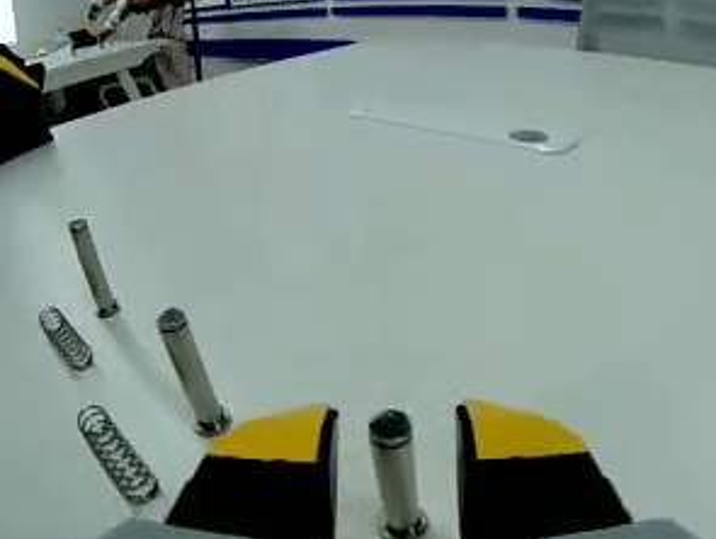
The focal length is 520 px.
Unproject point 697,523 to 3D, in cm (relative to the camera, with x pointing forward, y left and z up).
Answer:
(13.3, -11.1, -9.5)

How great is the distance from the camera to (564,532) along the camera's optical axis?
0.06m

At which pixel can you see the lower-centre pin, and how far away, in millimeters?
(389, 484), 139 millimeters

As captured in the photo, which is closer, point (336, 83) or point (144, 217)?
point (144, 217)

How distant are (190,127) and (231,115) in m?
0.07

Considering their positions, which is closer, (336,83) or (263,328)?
(263,328)

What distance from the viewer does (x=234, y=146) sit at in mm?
533

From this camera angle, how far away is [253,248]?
0.34 m

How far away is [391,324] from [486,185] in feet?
0.58

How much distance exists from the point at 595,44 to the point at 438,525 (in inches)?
40.28

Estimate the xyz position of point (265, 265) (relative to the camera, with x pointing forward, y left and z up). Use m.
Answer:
(0.315, 0.057, 0.001)

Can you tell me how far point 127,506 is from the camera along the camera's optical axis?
0.17 metres

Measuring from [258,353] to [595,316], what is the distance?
166 millimetres

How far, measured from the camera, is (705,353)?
0.653 ft

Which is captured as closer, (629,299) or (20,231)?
(629,299)

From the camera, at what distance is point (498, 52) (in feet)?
3.00

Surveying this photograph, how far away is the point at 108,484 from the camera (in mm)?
178

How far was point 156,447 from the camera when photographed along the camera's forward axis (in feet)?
0.64
